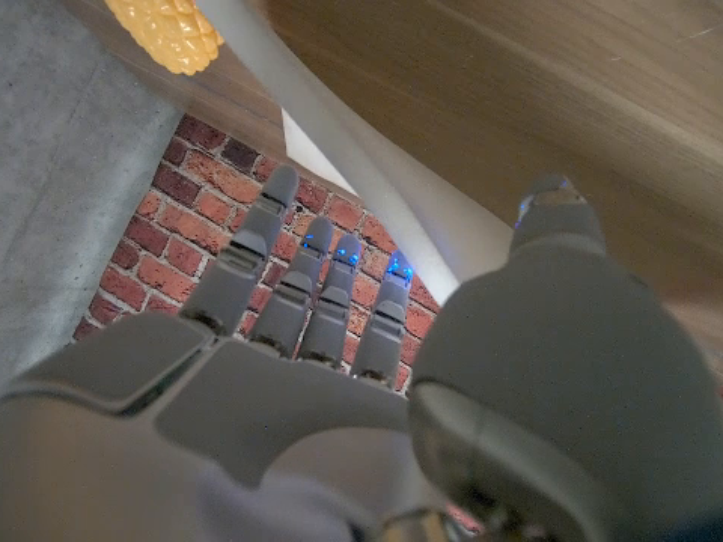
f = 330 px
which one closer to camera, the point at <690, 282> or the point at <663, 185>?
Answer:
the point at <663, 185>
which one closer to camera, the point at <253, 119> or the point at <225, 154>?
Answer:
the point at <253, 119>
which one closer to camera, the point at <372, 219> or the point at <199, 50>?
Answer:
the point at <199, 50>
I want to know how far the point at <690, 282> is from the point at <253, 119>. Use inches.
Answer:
27.1 inches
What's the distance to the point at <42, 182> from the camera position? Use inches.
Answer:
25.9 inches
